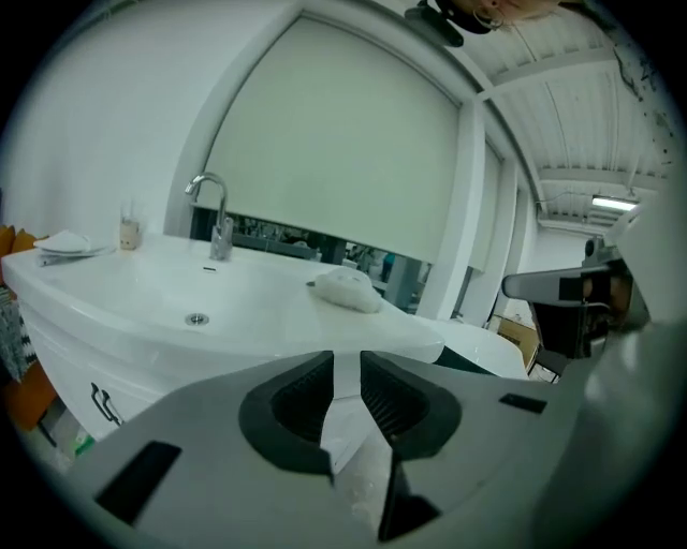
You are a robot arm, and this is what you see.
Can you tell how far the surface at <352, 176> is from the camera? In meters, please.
It's about 0.773 meters away.
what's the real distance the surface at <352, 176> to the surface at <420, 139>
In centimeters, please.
The distance is about 62.4 centimeters.
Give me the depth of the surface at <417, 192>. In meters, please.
I'd estimate 0.946 meters.
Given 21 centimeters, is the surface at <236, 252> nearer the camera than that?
nope
